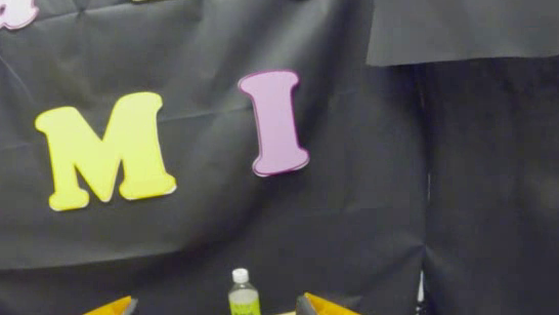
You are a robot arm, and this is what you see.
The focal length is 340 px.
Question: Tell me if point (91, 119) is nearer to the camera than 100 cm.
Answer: Yes

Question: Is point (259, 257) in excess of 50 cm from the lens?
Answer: Yes

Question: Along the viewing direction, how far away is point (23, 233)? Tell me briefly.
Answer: Around 72.4 cm.

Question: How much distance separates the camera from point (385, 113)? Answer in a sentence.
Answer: It's roughly 103.1 cm from the lens.

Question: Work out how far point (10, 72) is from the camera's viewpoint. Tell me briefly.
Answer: 71.1 cm, roughly.

